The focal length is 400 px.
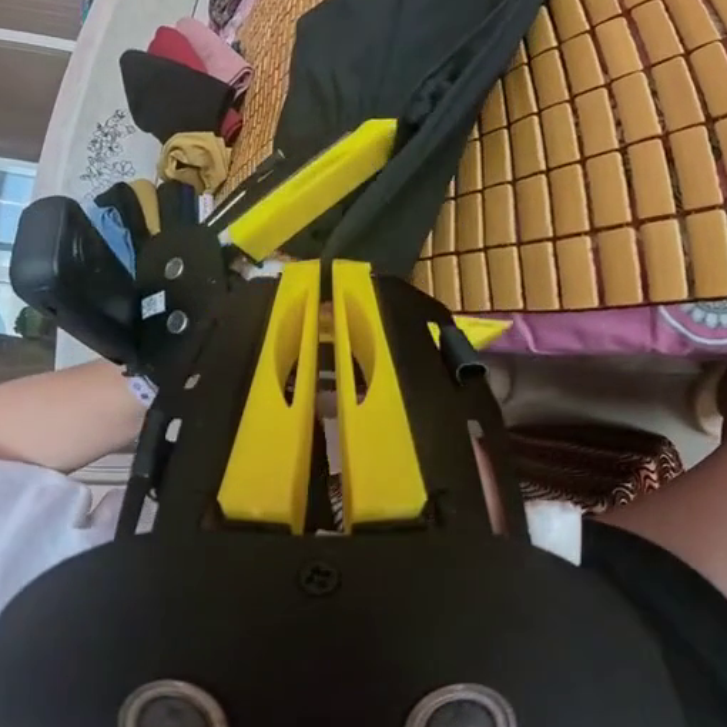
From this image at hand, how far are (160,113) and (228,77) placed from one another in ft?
0.657

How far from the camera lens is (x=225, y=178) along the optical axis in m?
0.726

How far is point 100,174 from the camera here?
104.4cm

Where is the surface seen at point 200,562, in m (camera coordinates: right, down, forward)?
(-0.022, 0.029, 0.052)

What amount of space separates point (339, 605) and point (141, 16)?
5.760 feet

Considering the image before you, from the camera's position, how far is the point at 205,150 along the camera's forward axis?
675 millimetres

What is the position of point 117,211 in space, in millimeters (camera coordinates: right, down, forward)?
(-503, -288, 675)

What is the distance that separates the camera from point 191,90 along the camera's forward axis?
62.7cm

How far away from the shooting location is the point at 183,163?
0.713m

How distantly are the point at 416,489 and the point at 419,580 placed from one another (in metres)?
0.018

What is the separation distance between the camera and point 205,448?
0.069 m

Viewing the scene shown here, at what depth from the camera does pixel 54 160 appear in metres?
0.960

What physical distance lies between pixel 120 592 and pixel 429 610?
0.041m

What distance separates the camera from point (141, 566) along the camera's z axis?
1.95 inches

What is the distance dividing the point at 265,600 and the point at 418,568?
0.068ft

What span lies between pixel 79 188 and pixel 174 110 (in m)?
0.646

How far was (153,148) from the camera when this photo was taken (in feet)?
3.651

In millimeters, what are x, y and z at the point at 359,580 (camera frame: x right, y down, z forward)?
(0, 30, 52)
